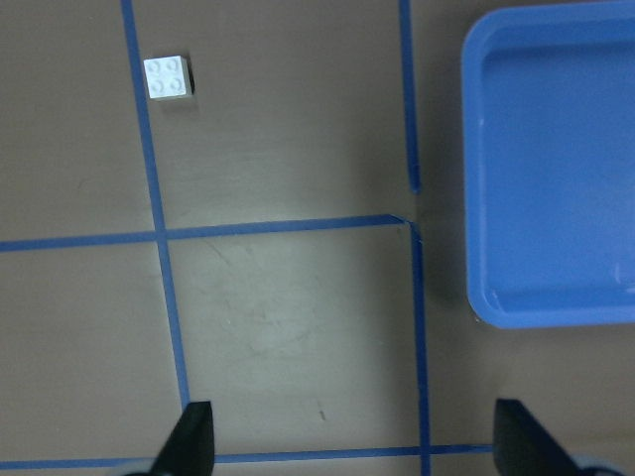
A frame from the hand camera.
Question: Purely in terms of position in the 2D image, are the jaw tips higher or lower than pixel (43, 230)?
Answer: In the 2D image, the jaw tips appear lower than pixel (43, 230).

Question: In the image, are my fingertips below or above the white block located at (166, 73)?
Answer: In the image, the fingertips are below the white block located at (166, 73).

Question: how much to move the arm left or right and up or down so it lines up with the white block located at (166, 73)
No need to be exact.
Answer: 6 inches to the left and 7 inches up in the tool frame.

